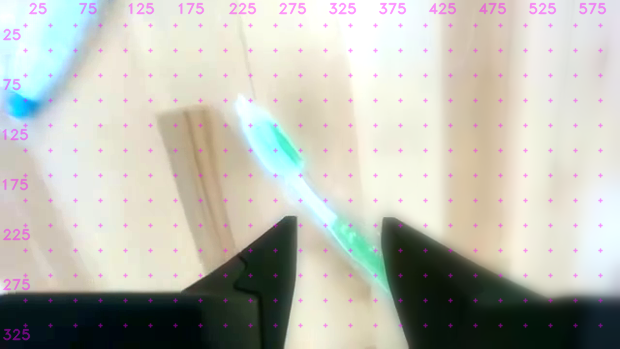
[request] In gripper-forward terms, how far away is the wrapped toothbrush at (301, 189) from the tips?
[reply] Approx. 48 mm.
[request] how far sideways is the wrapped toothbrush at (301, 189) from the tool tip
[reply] 15 mm to the left.
